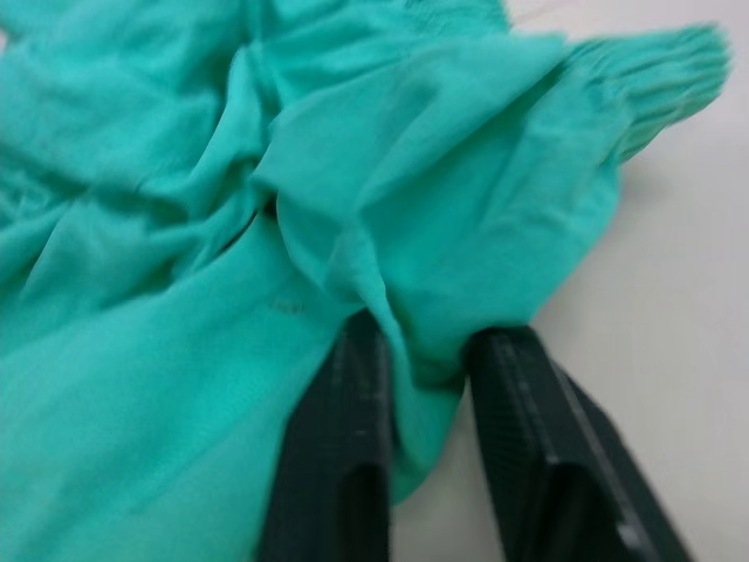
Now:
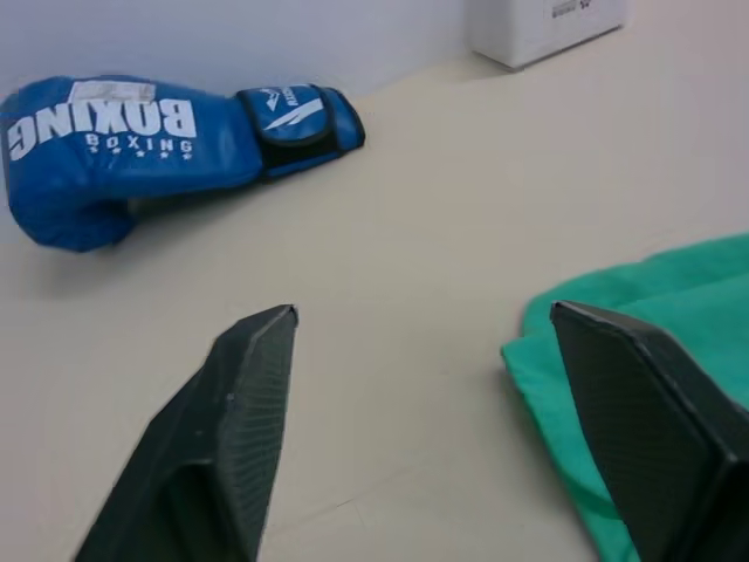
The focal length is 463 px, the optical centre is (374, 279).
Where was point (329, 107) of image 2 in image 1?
out of view
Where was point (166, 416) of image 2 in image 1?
on the gripper
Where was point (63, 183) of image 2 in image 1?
out of view
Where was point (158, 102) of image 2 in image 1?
out of view
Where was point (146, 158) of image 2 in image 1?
out of view
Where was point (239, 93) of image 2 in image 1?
out of view
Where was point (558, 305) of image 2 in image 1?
on the gripper
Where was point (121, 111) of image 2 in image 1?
out of view
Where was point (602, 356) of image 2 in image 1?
on the gripper
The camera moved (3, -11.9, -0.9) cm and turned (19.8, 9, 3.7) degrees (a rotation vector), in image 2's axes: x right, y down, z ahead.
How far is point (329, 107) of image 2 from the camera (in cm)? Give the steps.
Match in image 1: out of view, so can't triangulate
Estimated depth ≈ 39.6 cm
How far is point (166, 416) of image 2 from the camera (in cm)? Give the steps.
Match in image 1: it moves with the camera, so can't triangulate
Estimated depth ≈ 6.5 cm
